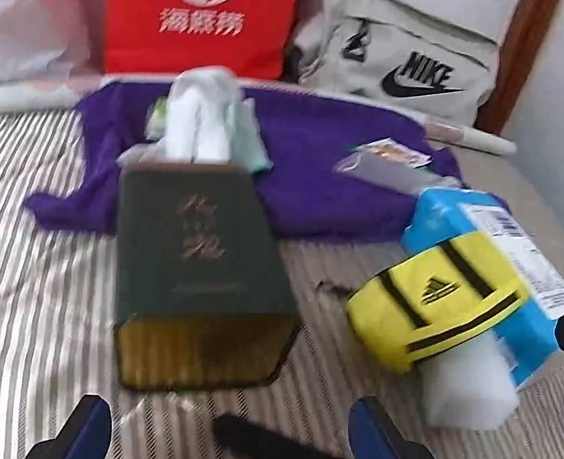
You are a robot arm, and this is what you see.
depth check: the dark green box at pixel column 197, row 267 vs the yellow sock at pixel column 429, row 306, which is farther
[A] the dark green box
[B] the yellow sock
B
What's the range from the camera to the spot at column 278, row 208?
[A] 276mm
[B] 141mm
A
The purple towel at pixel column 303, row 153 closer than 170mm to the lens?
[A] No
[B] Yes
A
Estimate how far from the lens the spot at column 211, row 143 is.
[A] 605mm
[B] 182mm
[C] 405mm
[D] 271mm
D
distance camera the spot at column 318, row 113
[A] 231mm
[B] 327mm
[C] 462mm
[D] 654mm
C
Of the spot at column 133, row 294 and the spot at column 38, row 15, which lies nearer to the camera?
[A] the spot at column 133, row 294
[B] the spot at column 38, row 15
A
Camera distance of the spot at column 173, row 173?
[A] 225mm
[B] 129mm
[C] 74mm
A
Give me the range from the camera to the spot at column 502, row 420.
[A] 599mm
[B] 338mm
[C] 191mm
C
